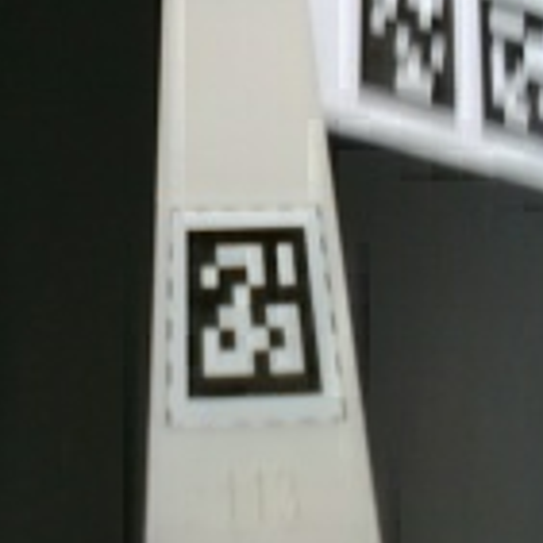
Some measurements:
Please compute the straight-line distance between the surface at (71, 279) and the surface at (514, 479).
about 7 inches
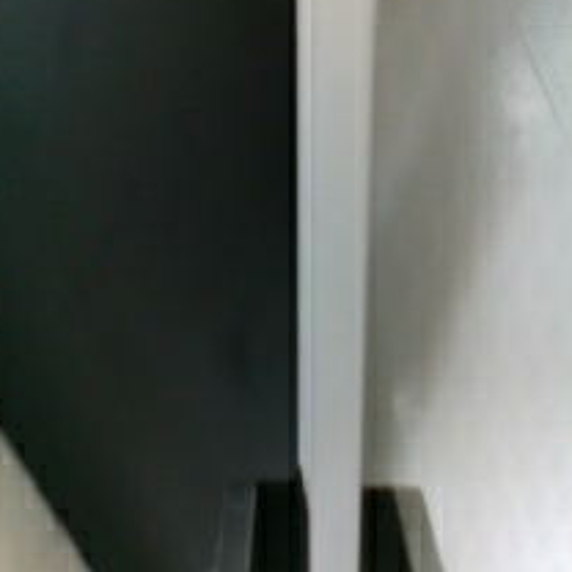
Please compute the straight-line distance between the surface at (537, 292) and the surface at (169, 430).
about 4 inches
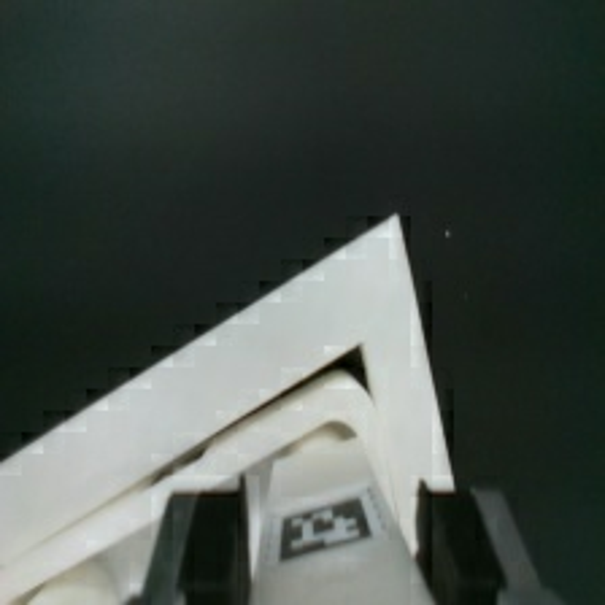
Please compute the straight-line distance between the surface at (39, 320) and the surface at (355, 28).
about 6 inches
